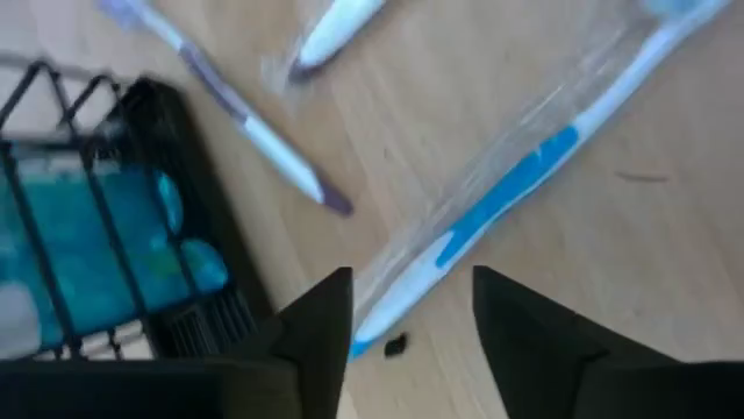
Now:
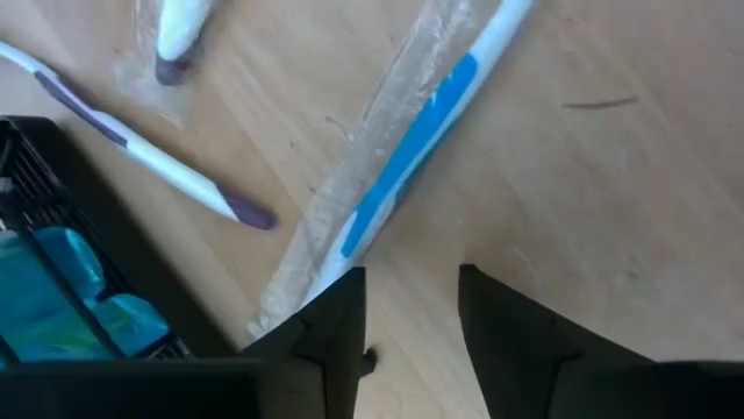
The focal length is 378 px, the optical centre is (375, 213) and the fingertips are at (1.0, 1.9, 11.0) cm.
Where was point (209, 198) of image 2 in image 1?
[304, 180]
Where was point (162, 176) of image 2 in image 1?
[267, 153]
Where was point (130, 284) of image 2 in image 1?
[213, 236]
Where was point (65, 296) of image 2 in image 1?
[159, 228]
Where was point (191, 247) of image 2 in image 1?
[266, 216]
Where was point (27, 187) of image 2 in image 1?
[145, 134]
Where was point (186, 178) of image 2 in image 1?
[290, 160]
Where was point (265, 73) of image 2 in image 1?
[380, 95]
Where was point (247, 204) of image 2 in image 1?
[335, 193]
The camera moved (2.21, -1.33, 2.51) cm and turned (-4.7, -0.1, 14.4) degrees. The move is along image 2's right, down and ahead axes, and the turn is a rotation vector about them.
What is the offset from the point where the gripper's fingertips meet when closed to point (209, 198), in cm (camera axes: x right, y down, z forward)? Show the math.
Same point in image 1: (304, 180)
Lens distortion: small
With the camera's turn undone = (304, 180) rotated by (4.7, 0.1, -14.4) degrees = (294, 168)
Parallax in x = 294 − 209 = 85 px
Pixels from centre = 294 − 375 = -81 px
Depth = (focal length × move right − pixels from centre × move ahead) ÷ parallax = (378 × 2.21 − (-81) × 2.51) ÷ 85 = (835.38 − (-203.31)) ÷ 85 = 1038.69 ÷ 85 = 12.2 cm
Right of the camera = (x − centre x) × depth ÷ focal length = (209 − 375) × 12.2 ÷ 378 = -5.4 cm
Down from the camera = (y − centre y) × depth ÷ focal length = (198 − 213) × 12.2 ÷ 378 = -0.5 cm
From the fingertips = (right, down, depth) − fingertips = (-5.4, -0.5, 12.2) − (1.0, 1.9, 11.0) = (-6.4, -2.4, 1.2) cm
If I closed now, would that point be between the fingertips? no
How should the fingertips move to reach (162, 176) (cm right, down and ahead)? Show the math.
Same point in image 1: (267, 153)
Lens distortion: small
With the camera's turn undone = (267, 153) rotated by (4.7, 0.1, -14.4) degrees = (251, 150)
Parallax in x = 251 − 162 = 89 px
Pixels from centre = 251 − 375 = -124 px
Depth = (focal length × move right − pixels from centre × move ahead) ÷ parallax = (378 × 2.21 − (-124) × 2.51) ÷ 89 = (835.38 − (-311.24)) ÷ 89 = 1146.62 ÷ 89 = 12.9 cm
Right of the camera = (x − centre x) × depth ÷ focal length = (162 − 375) × 12.9 ÷ 378 = -7.3 cm
Down from the camera = (y − centre y) × depth ÷ focal length = (176 − 213) × 12.9 ÷ 378 = -1.3 cm
From the fingertips = (right, down, depth) − fingertips = (-7.3, -1.3, 12.9) − (1.0, 1.9, 11.0) = (-8.3, -3.2, 1.9) cm
If I closed now, would that point be between the fingertips? no
